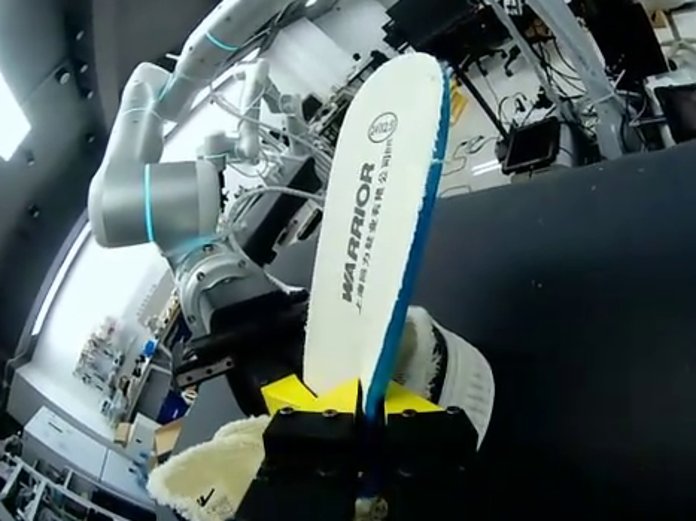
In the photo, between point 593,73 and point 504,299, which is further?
point 593,73

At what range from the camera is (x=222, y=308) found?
0.21 metres

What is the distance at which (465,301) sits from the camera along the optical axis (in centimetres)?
19.8

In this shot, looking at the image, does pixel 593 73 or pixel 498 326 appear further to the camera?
pixel 593 73

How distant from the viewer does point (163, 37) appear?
2.90 metres

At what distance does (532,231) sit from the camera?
7.24 inches

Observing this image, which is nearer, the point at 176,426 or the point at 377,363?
the point at 377,363

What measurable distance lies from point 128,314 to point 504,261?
4.88 meters

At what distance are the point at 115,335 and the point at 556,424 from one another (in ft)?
16.55

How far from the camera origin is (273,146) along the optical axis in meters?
1.98

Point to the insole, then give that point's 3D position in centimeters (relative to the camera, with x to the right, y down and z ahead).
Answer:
[370, 216], at (0.7, -1.5, 10.5)

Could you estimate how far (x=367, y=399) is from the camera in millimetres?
99

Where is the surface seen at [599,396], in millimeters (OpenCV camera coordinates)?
(109, 60, 95)

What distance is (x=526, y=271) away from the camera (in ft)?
0.56

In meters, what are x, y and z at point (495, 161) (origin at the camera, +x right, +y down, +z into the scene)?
(0.843, -0.582, 1.619)

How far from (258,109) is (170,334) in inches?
142.01

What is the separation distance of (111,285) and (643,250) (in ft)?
16.38

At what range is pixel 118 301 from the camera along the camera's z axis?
363.8cm
